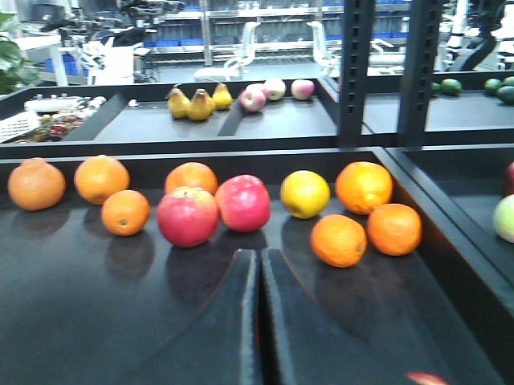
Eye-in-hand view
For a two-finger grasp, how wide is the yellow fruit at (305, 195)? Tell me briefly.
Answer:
Width-wise, the yellow fruit at (305, 195) comes in at 81 millimeters.
